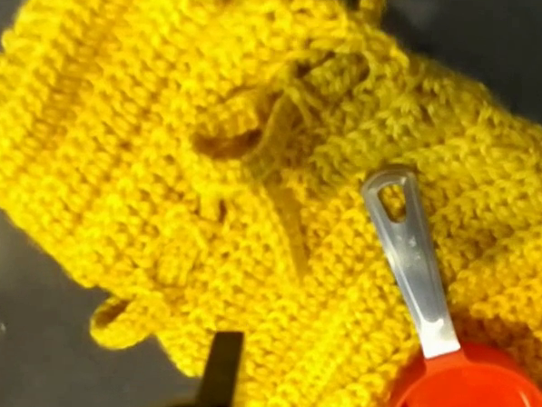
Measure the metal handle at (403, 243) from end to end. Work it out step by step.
Physical size ≈ 7.1 cm
Opposite edges: (384, 169), (433, 357)
Size in the image = sqrt((433 - 384)^2 + (357 - 169)^2) = 194 px
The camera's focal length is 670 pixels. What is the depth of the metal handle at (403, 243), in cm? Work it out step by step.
Depth = focal length * physical size / size in the image = 670 * 7.1 / 194 = 24.5 cm
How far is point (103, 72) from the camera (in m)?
0.230
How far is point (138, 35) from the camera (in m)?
0.225
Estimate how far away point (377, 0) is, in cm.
22.0
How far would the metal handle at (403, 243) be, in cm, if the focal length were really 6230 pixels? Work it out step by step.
Depth = focal length * physical size / size in the image = 6230 * 7.1 / 194 = 228.0 cm
